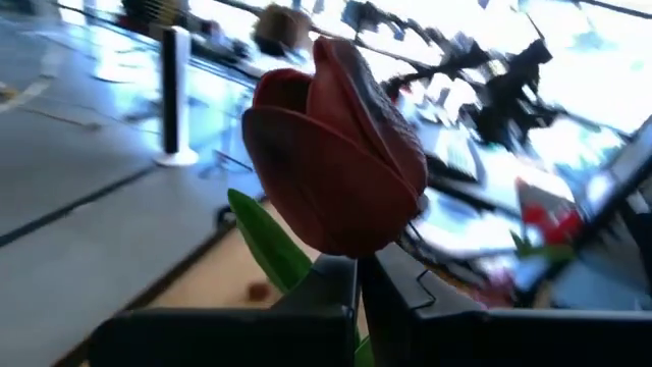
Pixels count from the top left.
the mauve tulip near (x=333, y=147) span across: 46 millimeters
